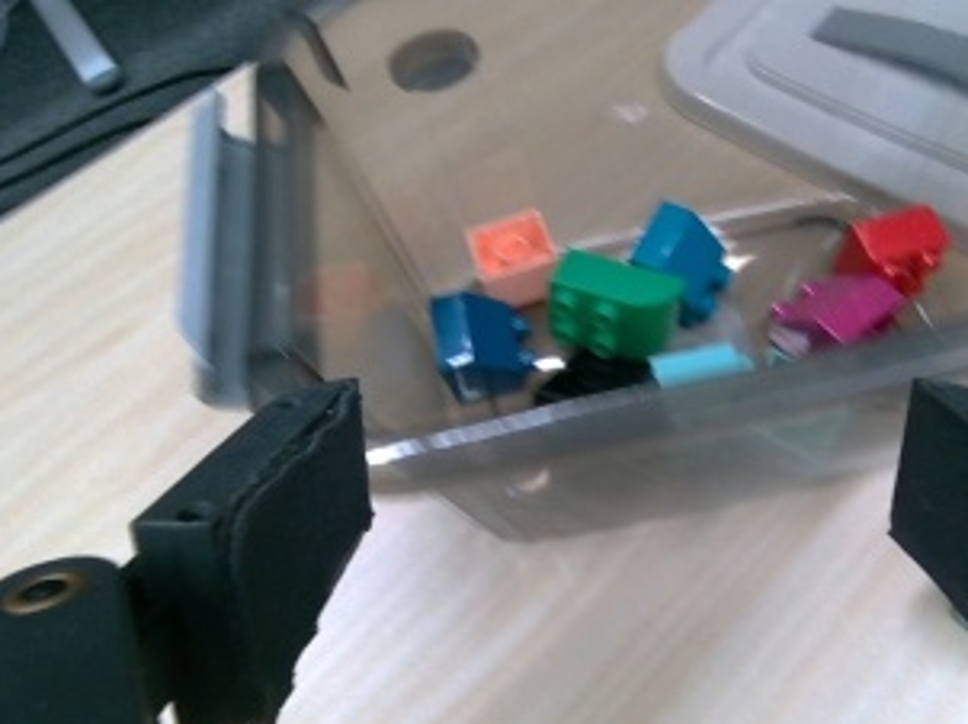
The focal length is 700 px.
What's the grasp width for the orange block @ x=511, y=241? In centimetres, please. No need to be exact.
Around 3 centimeters, I'd say.

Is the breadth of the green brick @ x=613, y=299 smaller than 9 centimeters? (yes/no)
yes

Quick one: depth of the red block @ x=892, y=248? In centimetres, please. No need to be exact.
That's 26 centimeters.

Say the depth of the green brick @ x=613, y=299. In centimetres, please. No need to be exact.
24 centimeters, roughly.

